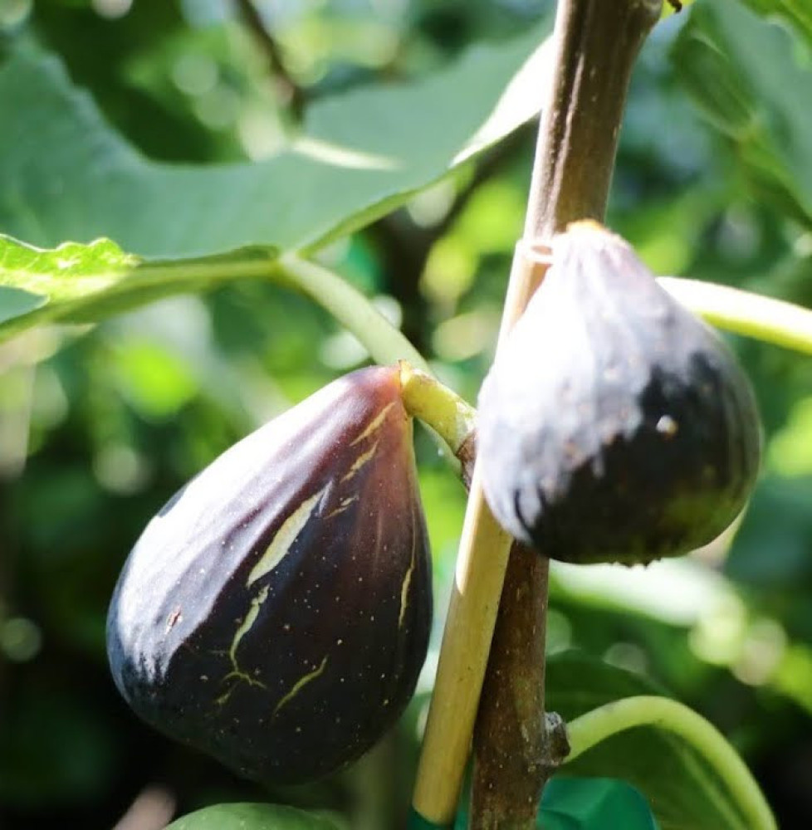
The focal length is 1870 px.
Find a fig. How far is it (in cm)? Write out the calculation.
Pixel: (283, 590)
Opposite edges: (210, 753), (386, 368)
Size in the image = sqrt((386 - 210)^2 + (753 - 368)^2) = 423 px
Real size ≈ 5.6 cm
Depth = focal length * real size / size in the image = 1870 * 5.6 / 423 = 24.8 cm
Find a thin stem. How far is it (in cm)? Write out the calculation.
Pixel: (437, 407)
Opposite edges: (400, 362), (470, 439)
Size in the image = sqrt((470 - 400)^2 + (439 - 362)^2) = 104 px
Real size ≈ 1.4 cm
Depth = focal length * real size / size in the image = 1870 * 1.4 / 104 = 25.2 cm
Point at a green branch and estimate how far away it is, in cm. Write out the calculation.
Pixel: (351, 311)
Opposite edges: (283, 256), (429, 371)
Size in the image = sqrt((429 - 283)^2 + (371 - 256)^2) = 186 px
Real size ≈ 2.8 cm
Depth = focal length * real size / size in the image = 1870 * 2.8 / 186 = 28.2 cm
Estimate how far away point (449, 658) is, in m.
0.243
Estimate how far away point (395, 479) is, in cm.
25.1
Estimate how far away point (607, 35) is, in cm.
21.9
